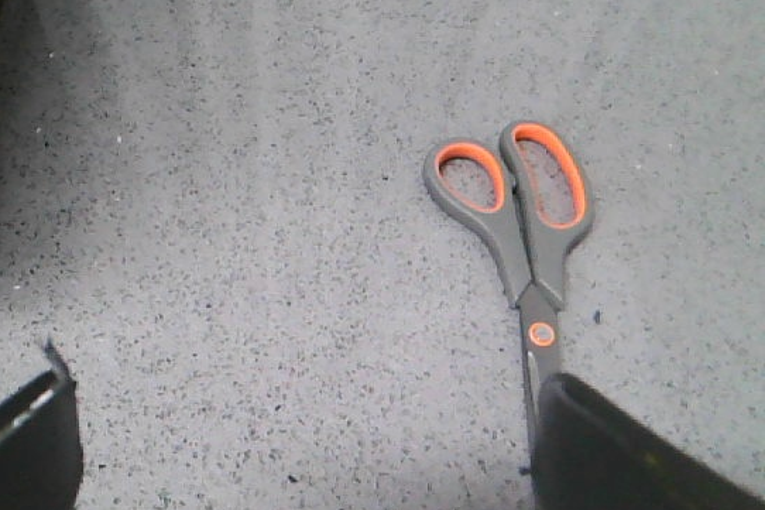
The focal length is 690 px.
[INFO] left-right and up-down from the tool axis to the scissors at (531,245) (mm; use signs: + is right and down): [+100, +46]
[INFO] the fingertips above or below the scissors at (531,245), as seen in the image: below
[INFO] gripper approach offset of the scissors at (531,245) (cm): 19
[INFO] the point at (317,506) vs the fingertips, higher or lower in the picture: lower
